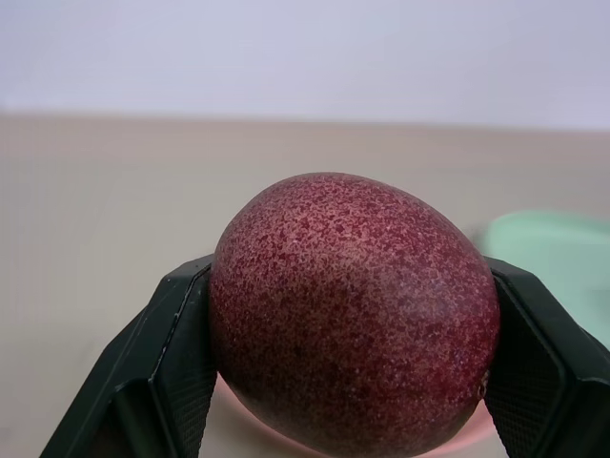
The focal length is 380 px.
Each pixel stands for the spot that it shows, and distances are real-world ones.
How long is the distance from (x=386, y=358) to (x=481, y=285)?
0.023 meters

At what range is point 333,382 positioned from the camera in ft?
0.209

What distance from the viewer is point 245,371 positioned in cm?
7.0

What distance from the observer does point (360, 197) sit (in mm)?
73

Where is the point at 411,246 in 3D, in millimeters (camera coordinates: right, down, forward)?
(19, 3, 66)

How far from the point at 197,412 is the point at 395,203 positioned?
5.6 cm

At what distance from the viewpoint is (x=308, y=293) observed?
0.214ft

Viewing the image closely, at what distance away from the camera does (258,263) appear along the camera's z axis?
0.226 ft

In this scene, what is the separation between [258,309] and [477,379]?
0.134ft

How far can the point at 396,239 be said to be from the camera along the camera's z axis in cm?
6.6

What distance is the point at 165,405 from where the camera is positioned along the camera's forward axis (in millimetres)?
60

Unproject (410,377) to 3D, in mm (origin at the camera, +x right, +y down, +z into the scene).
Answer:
(17, 24, 62)

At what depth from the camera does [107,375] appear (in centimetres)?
6.0

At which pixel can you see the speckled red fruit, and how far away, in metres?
(353, 310), 0.063 metres
